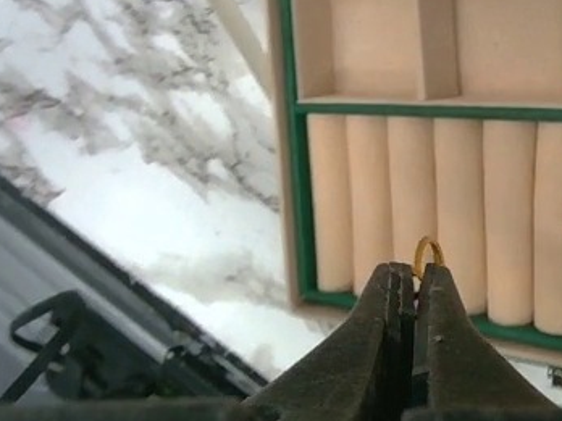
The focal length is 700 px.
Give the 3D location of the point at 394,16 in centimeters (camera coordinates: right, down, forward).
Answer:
(3.7, -6.3, 22.3)

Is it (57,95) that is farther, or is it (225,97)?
(57,95)

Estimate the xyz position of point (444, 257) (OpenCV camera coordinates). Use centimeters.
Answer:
(5.1, 1.5, 21.4)

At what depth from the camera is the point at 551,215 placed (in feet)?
0.611

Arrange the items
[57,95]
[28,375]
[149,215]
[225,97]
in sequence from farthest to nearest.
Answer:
[28,375] → [57,95] → [149,215] → [225,97]

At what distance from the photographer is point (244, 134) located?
338mm

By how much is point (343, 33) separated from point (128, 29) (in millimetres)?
170

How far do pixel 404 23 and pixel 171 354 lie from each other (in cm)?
25.6

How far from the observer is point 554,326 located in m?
0.191

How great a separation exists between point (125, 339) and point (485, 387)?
0.373 metres

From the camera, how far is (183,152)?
369 mm

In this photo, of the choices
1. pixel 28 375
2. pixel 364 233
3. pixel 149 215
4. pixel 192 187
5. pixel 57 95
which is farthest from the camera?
pixel 28 375

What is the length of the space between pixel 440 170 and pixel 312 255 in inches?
2.44

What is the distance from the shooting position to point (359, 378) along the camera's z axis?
0.086 meters

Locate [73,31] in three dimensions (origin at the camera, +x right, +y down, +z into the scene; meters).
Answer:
(-0.107, -0.096, 0.406)

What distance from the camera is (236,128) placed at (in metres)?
0.340

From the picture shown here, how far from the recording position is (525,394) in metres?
0.078

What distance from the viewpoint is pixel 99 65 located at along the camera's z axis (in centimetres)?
39.7

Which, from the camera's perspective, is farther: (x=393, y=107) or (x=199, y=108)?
(x=199, y=108)

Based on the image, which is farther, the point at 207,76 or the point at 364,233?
the point at 207,76

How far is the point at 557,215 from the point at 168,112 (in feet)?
0.760

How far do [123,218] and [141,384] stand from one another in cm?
9.4

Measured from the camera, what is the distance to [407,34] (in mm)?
221
